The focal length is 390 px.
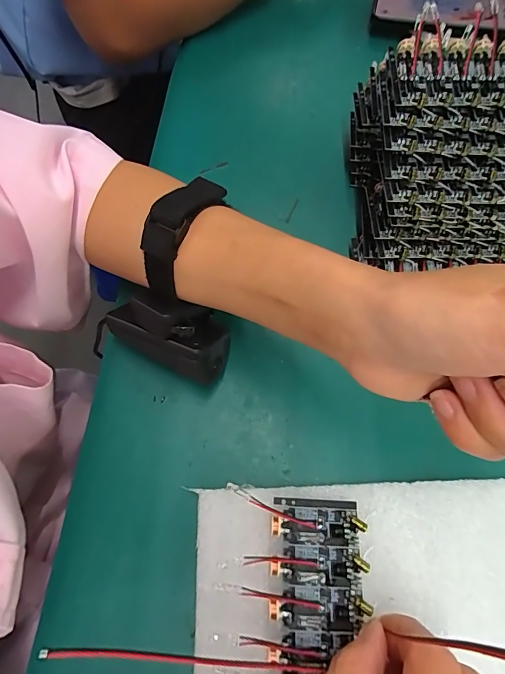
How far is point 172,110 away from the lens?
0.483 meters

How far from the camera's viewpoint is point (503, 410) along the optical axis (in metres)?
0.128

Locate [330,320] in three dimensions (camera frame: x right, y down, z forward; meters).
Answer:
(0.028, -0.008, 0.143)

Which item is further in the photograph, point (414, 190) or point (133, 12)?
point (133, 12)

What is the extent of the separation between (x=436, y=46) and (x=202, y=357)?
22.7 cm

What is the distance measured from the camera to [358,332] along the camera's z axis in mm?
136

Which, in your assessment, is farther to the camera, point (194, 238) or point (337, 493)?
point (337, 493)

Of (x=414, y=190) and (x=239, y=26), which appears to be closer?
(x=414, y=190)

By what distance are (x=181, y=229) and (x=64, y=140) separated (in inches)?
3.79

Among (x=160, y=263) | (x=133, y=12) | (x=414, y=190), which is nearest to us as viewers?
(x=160, y=263)

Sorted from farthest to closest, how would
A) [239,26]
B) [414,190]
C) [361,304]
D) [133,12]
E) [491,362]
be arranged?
[239,26], [133,12], [414,190], [361,304], [491,362]

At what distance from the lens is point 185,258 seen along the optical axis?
18.7 centimetres

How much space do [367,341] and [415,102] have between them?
0.547ft

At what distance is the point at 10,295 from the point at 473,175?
0.979 feet

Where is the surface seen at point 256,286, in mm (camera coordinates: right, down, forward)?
(2, -24, 168)

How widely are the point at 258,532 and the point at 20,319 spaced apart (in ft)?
0.620

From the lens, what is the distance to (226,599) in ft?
0.659

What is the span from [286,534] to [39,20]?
0.558 meters

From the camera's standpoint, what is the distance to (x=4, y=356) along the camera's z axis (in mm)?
226

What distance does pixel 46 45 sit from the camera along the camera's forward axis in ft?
1.367

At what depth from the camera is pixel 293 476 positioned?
0.748 feet

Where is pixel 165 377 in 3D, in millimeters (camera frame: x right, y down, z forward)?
(-53, 22, 246)

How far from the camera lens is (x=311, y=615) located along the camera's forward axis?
0.195 metres
